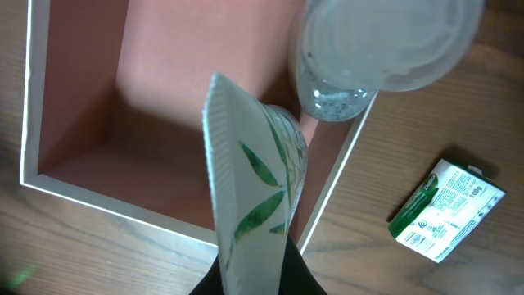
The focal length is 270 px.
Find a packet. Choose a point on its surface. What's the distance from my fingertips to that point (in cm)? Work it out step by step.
Where the fingertips would meet: pixel (259, 244), depth ≈ 9.5 cm
Packet: pixel (455, 197), depth ≈ 22.5 cm
Forward = object depth − fingertip depth = 22.5 − 9.5 = 13.0 cm
Right of the fingertips ≈ 16.8 cm
Down from the fingertips ≈ 0.8 cm
Distance = √(forward² + right² + down²) = √(13.0² + 16.8² + 0.8²) = 21.3 cm
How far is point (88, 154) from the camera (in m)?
0.225
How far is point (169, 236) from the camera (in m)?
0.289
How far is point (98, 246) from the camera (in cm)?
29.8
